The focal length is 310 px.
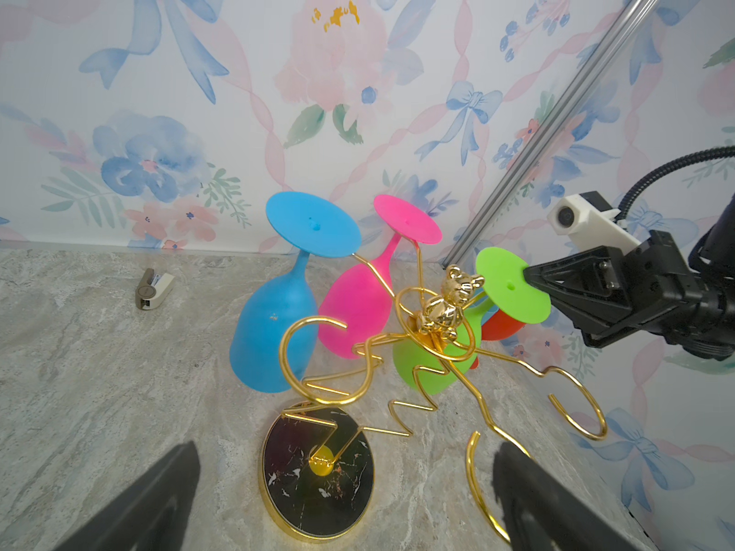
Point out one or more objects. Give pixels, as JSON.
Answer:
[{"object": "red glass", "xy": [501, 325]}, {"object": "green glass", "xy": [511, 289]}]

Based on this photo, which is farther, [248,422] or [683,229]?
[683,229]

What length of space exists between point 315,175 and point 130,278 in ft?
1.19

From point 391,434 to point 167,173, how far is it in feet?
1.74

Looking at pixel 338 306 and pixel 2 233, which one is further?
pixel 2 233

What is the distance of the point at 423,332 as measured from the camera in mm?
228

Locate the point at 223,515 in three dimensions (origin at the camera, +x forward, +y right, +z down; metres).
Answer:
(0.325, -0.160, 0.248)

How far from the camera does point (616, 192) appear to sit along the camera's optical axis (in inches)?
27.02

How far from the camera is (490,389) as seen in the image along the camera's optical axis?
660mm

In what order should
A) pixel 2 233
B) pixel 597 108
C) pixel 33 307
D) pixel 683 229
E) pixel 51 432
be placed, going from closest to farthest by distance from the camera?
pixel 51 432
pixel 33 307
pixel 2 233
pixel 683 229
pixel 597 108

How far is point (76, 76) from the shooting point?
36.3 centimetres

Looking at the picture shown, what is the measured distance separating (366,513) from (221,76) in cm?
59.6

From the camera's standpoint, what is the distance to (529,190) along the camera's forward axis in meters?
0.83

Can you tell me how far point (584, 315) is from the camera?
287mm

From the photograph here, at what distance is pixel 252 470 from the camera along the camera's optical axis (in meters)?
0.37

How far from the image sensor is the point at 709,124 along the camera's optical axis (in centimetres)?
58.4

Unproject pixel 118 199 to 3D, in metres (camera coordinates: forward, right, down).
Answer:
(0.472, -0.403, -0.114)

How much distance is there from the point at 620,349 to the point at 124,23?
3.181 ft
